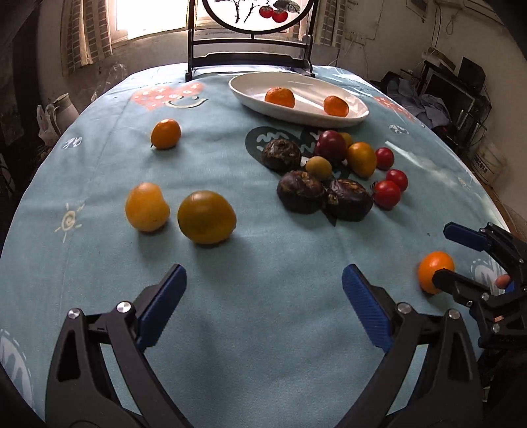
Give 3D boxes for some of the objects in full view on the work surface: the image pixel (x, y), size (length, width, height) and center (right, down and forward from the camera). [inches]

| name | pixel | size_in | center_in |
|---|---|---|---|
| small yellow fruit | [204, 217] | [1.6, 1.1, 1.3] | [-1.5, 0.3, 5.5] |
| small yellow fruit | [146, 209] | [1.3, 1.2, 1.2] | [-3.5, 0.0, 5.5] |
| dark brown dried fruit | [299, 191] | [1.4, 1.3, 0.9] | [1.3, -0.6, 6.7] |

